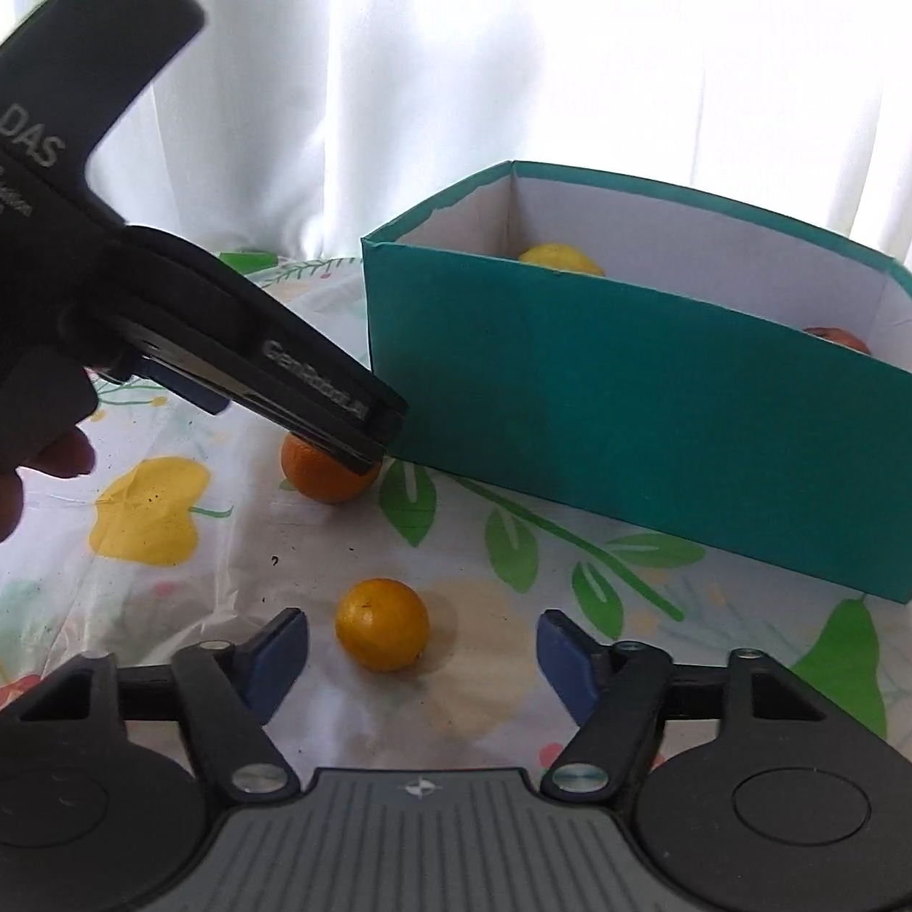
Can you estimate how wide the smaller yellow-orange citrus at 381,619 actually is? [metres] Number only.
0.031
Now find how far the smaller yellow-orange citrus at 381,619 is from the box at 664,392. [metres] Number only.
0.124
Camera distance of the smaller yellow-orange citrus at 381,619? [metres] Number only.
0.170
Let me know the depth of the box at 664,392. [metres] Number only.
0.175
